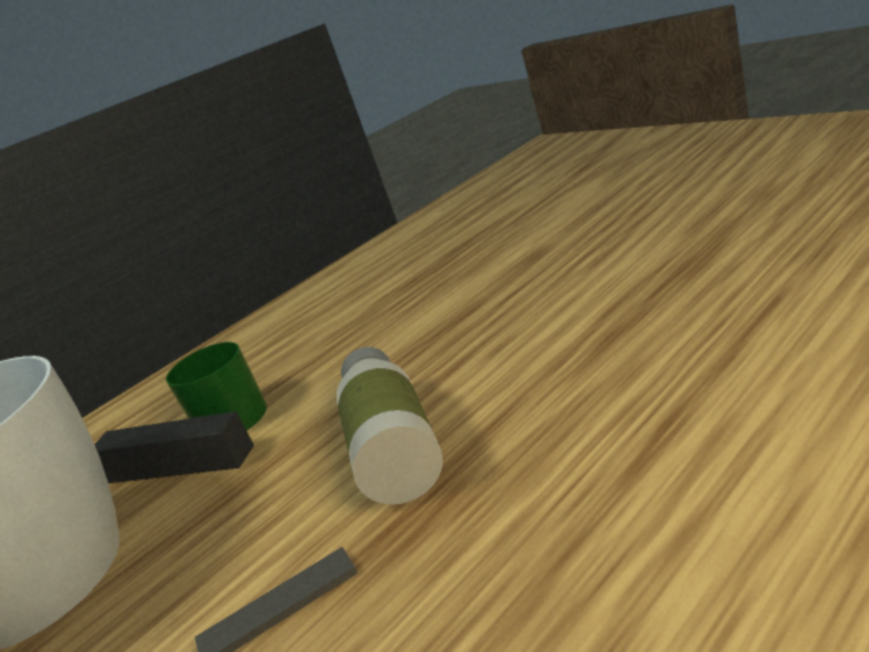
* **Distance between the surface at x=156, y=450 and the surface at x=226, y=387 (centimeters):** 5.3 centimeters
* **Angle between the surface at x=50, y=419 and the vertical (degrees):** 2 degrees
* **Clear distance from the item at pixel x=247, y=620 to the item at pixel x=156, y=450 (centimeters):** 11.4 centimeters
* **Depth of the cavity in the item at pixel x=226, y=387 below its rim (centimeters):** 3.7 centimeters
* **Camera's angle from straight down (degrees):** 64 degrees
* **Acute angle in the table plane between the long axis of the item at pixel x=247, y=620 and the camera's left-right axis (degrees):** 27 degrees
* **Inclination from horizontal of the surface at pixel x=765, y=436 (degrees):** 0 degrees
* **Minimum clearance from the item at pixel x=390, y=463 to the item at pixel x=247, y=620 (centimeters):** 2.5 centimeters
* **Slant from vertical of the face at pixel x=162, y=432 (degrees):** 90 degrees
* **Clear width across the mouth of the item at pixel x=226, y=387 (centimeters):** 4.6 centimeters
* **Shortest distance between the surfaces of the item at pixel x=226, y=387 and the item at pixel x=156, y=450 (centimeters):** 0.8 centimeters
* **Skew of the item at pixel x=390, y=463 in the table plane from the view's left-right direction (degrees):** 76 degrees
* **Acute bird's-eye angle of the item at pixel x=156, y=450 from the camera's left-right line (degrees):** 13 degrees
